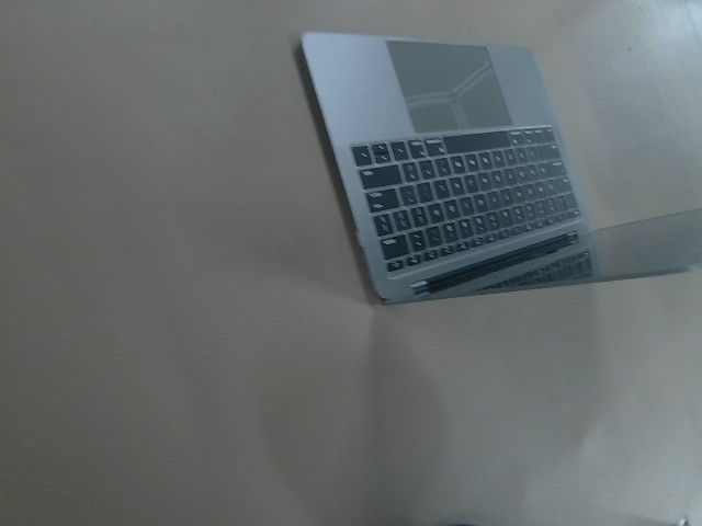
[request] The surface at <41, 201> or the surface at <459, 435>, farther from camera?
a. the surface at <459, 435>
b. the surface at <41, 201>
[reply] a
[request] The surface at <172, 241> or the surface at <501, 102>, farther from camera?
a. the surface at <172, 241>
b. the surface at <501, 102>
[reply] b
[request] The surface at <86, 503> or the surface at <212, 64>, farther from camera?
a. the surface at <212, 64>
b. the surface at <86, 503>
[reply] a
[request] If you stretched a string from the surface at <501, 102> straight to the surface at <298, 403>, how long would it be?
a. 35.6 centimeters
b. 17.1 centimeters
[reply] a
[request] camera to the surface at <298, 403> distance pls
a. 16.5 centimeters
b. 32.5 centimeters
[reply] b
[request] Please give distance of the surface at <459, 435> from the surface at <41, 201>.
a. 17.6 centimeters
b. 32.2 centimeters
[reply] b
